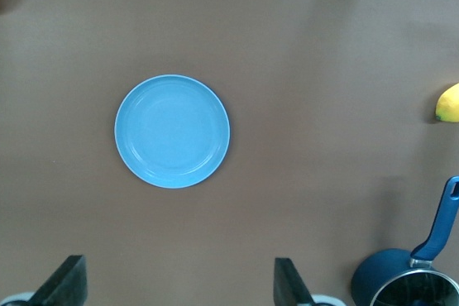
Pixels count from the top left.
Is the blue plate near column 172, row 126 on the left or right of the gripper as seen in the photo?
left
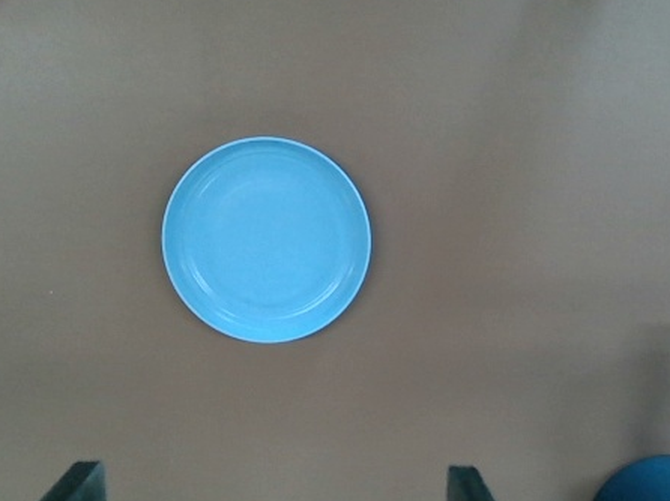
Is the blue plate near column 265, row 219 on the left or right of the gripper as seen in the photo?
left
